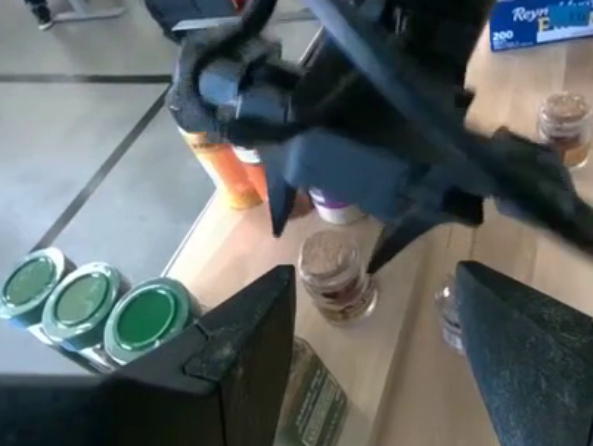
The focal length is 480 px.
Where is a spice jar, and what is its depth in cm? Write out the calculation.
Pixel: (342, 290)
Opposite edges: (306, 290), (360, 265)
Size in the image = √((360 − 306)² + (290 − 265)²) = 60 px
True size ≈ 3.5 cm
Distance from the camera = focal length × true size ÷ size in the image = 480 × 3.5 ÷ 60 = 28.0 cm
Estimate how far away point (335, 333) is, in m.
0.308
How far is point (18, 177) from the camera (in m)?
2.180
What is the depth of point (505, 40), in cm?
50.7
